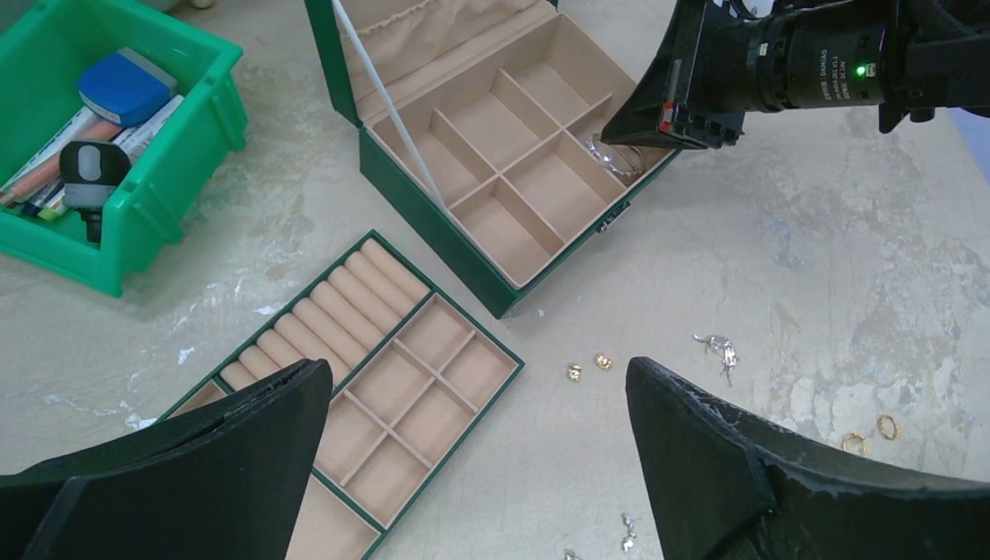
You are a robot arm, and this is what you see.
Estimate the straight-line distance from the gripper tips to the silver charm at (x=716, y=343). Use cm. Roughly 36.0 centimeters.
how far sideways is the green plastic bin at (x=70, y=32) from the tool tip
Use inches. 11.2 inches to the left.
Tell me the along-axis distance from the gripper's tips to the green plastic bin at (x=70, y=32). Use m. Roughly 0.273 meters.
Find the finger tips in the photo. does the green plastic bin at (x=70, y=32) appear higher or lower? Higher.
